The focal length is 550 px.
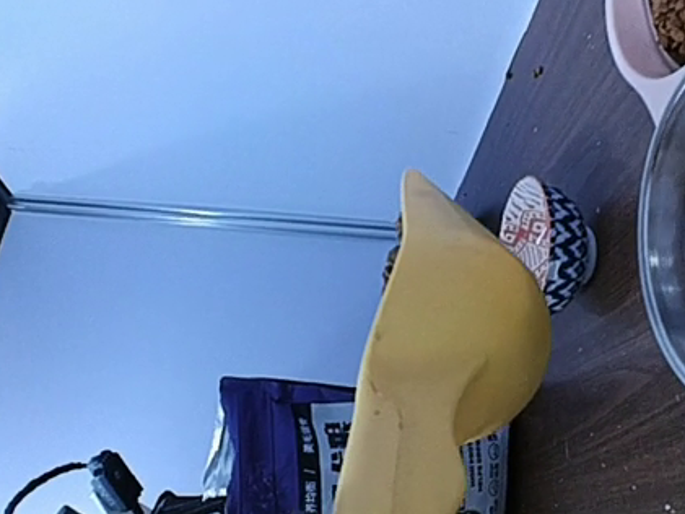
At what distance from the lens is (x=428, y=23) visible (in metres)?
0.63

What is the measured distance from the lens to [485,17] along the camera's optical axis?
2.002ft

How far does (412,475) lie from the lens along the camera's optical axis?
90 mm

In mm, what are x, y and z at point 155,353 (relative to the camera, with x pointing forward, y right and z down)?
(968, -344, 178)

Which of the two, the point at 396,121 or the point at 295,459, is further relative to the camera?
the point at 396,121

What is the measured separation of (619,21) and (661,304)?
0.573 feet

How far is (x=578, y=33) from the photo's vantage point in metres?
0.44

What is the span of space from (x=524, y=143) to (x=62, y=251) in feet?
2.99

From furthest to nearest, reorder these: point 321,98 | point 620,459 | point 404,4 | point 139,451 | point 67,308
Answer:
1. point 67,308
2. point 139,451
3. point 321,98
4. point 404,4
5. point 620,459

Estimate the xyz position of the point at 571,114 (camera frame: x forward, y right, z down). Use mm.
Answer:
(454, 204, -127)

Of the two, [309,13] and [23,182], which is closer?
[309,13]

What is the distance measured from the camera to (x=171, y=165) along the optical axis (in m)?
0.96

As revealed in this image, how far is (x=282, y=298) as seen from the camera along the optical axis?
1031 mm

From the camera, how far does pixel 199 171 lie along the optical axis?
0.97 meters

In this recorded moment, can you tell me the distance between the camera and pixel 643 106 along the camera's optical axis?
327 mm

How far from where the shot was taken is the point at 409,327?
4.63 inches

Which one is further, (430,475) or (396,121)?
(396,121)

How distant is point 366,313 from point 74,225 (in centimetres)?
63.4

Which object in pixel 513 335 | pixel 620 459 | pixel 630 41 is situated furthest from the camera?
pixel 620 459

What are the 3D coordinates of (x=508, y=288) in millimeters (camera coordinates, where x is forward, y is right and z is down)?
(127, 39, 8)

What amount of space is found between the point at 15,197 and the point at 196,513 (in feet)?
3.15

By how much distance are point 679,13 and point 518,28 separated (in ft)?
1.39

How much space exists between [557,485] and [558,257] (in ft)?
0.68
